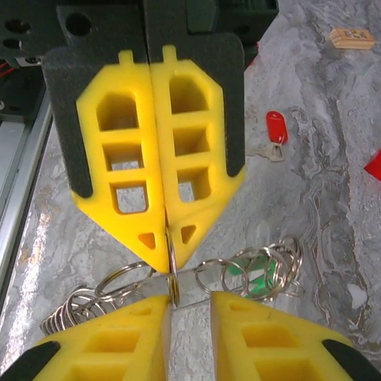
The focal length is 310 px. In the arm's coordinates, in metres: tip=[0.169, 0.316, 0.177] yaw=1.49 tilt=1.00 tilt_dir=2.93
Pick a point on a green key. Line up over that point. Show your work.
Green key: at (250, 274)
Going straight down, the gripper lands at: (150, 350)
Offset right in the image ≈ 0.084 m
Offset up in the image ≈ 0.058 m
Image right, in the arm's axes = (cos(yaw), sin(yaw)) = (cos(1.49), sin(1.49)) = (0.081, 0.997)
Image up, in the arm's axes = (-sin(yaw), cos(yaw)) = (-0.997, 0.081)
Move = offset right × image right + offset up × image up = 0.084 × (0.081, 0.997) + 0.058 × (-0.997, 0.081) = (-0.051, 0.088) m
New position = tip + move = (0.169, 0.316) + (-0.051, 0.088) = (0.118, 0.404) m
Distance to move = √((-0.051)² + 0.088²) = 0.102 m
Lined up already (within 0.02 m)? 0.102 ≥ 0.02, so no
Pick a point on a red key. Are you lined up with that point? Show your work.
Red key: at (276, 129)
Going straight down, the gripper lands at: (150, 350)
Offset right in the image ≈ 0.132 m
Offset up in the image ≈ 0.223 m
Image right, in the arm's axes = (cos(yaw), sin(yaw)) = (cos(1.49), sin(1.49)) = (0.081, 0.997)
Image up, in the arm's axes = (-sin(yaw), cos(yaw)) = (-0.997, 0.081)
Move = offset right × image right + offset up × image up = 0.132 × (0.081, 0.997) + 0.223 × (-0.997, 0.081) = (-0.212, 0.150) m
New position = tip + move = (0.169, 0.316) + (-0.212, 0.150) = (-0.043, 0.466) m
Distance to move = √((-0.212)² + 0.150²) = 0.260 m
Lined up (within 0.02 m)? 0.260 ≥ 0.02, so no
